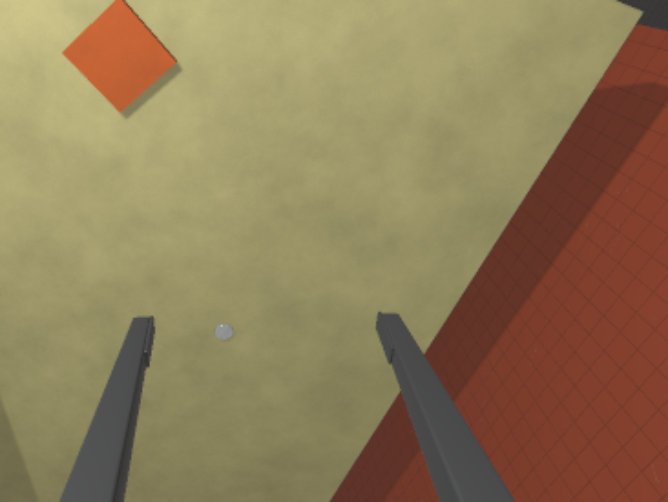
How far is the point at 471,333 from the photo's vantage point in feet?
2.544

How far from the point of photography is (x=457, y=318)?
812mm

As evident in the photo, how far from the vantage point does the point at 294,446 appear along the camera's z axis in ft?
2.059

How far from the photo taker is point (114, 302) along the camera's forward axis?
483mm

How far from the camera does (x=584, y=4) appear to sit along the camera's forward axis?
42.5cm

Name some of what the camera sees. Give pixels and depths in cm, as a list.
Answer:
- coin [223, 331]: 52.1 cm
- tile [119, 55]: 36.4 cm

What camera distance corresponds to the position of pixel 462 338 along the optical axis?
0.790 metres

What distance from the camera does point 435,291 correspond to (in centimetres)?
54.3

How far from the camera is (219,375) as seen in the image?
55.3 cm
